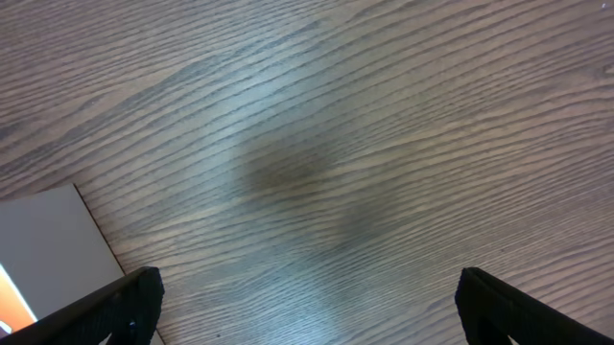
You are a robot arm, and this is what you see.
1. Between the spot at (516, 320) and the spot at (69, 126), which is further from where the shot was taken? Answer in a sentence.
Depth comparison of the spot at (69, 126) and the spot at (516, 320): the farther is the spot at (69, 126).
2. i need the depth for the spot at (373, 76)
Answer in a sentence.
In camera coordinates, the spot at (373, 76) has a depth of 268 millimetres.
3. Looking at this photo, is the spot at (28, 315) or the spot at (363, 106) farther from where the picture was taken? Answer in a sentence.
Seen from the camera, of the spot at (28, 315) and the spot at (363, 106) the further one is the spot at (363, 106).
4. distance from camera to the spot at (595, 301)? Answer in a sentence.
In camera coordinates, the spot at (595, 301) has a depth of 319 millimetres.
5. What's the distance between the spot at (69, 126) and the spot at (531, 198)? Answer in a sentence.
Going straight from the spot at (69, 126) to the spot at (531, 198) covers 419 millimetres.
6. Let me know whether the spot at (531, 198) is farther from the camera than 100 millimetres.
Yes
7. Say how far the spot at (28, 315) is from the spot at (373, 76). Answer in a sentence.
The Euclidean distance from the spot at (28, 315) to the spot at (373, 76) measures 295 millimetres.
